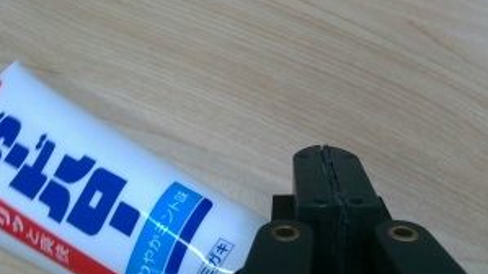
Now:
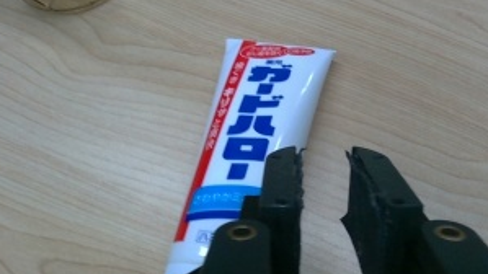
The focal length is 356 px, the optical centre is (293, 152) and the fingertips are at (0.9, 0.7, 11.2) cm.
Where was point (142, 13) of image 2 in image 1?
out of view
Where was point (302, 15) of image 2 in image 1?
[209, 20]
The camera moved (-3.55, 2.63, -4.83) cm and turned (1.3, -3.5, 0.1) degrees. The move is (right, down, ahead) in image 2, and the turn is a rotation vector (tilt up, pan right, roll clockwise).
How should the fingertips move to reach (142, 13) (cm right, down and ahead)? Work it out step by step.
In image 1: out of view, so can't triangulate
Depth ≈ 22.0 cm
Right of the camera = (x - centre x) * depth / focal length = (142 - 293) * 22.0 / 356 = -9.3 cm
Down from the camera = (y - centre y) * depth / focal length = (13 - 152) * 22.0 / 356 = -8.6 cm
From the fingertips = (right, down, depth) - fingertips = (-9.3, -8.6, 22.0) - (0.9, 0.7, 11.2) = (-10.2, -9.3, 10.8) cm
Between the fingers? no
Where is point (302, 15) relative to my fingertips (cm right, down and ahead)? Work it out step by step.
In image 1: (209, 20)
Lens distortion: small
Corrected for the turn = (209, 20) rotated by (-1.3, 3.5, -0.1) degrees = (232, 31)
Disparity in x = 232 - 302 = -70 px
Pixels from centre = 232 - 293 = -61 px
Depth = (focal length * move right - pixels from centre * move ahead) / disparity = (356 * (-3.55) - (-61) * (-4.83)) / (-70) = (-1263.8 - 294.63) / (-70) = -1558.43 / (-70) = 22.3 cm
Right of the camera = (x - centre x) * depth / focal length = (302 - 293) * 22.3 / 356 = 0.6 cm
Down from the camera = (y - centre y) * depth / focal length = (15 - 152) * 22.3 / 356 = -8.6 cm
From the fingertips = (right, down, depth) - fingertips = (0.6, -8.6, 22.3) - (0.9, 0.7, 11.2) = (-0.3, -9.3, 11.1) cm
Between the fingers? no
